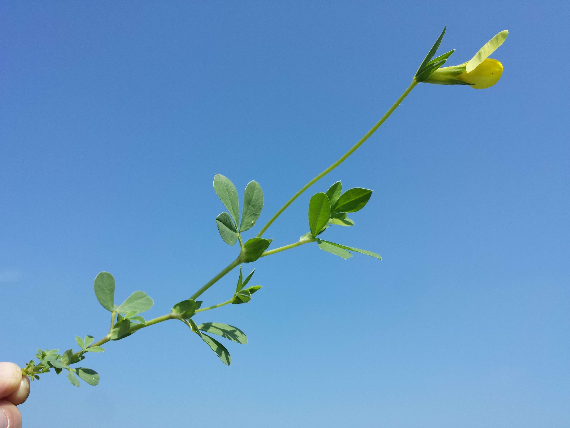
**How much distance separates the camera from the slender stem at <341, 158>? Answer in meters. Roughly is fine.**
0.14 m

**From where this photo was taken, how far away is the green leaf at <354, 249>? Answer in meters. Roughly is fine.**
0.16 m

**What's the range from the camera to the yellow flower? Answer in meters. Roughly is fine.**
0.16 m

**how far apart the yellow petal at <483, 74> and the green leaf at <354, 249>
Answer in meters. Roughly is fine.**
0.07 m

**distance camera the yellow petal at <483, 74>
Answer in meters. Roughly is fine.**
0.16 m

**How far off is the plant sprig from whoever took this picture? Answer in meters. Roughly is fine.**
0.15 m

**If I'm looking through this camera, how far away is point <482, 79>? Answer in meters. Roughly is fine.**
0.16 m

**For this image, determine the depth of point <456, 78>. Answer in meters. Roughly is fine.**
0.16 m

